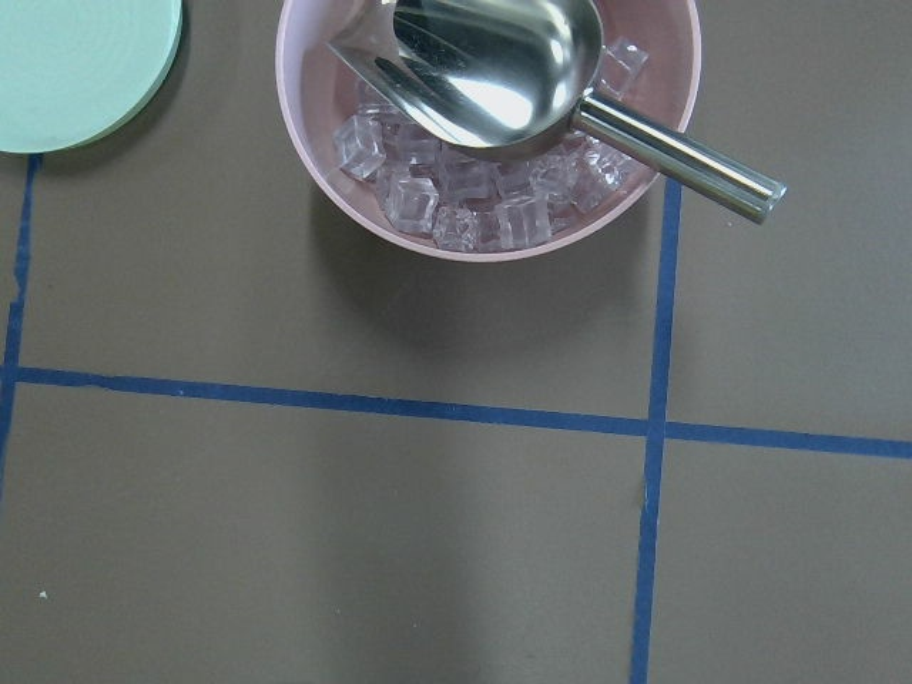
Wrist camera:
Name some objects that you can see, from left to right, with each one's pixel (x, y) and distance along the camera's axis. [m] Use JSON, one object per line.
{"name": "light green plate", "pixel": [73, 73], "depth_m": 0.418}
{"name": "pink bowl", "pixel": [315, 90], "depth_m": 0.349}
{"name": "clear ice cube", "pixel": [358, 141], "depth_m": 0.354}
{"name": "clear ice cube", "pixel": [371, 103], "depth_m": 0.360}
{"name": "clear ice cube", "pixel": [382, 181], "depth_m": 0.354}
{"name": "clear ice cube", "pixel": [411, 204], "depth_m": 0.353}
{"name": "clear ice cube", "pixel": [413, 144], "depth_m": 0.359}
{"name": "clear ice cube", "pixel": [451, 156], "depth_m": 0.358}
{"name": "clear ice cube", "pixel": [455, 228], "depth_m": 0.353}
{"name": "clear ice cube", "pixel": [460, 181], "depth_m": 0.356}
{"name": "clear ice cube", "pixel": [488, 238], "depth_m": 0.350}
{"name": "metal ice scoop", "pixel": [492, 79], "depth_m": 0.304}
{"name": "clear ice cube", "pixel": [510, 178], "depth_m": 0.346}
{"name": "clear ice cube", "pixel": [523, 221], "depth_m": 0.346}
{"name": "clear ice cube", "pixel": [550, 174], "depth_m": 0.345}
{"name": "clear ice cube", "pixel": [563, 215], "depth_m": 0.343}
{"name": "clear ice cube", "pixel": [574, 143], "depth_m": 0.349}
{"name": "clear ice cube", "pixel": [589, 190], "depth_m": 0.343}
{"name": "clear ice cube", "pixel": [612, 164], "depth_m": 0.343}
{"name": "clear ice cube", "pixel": [622, 61], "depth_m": 0.352}

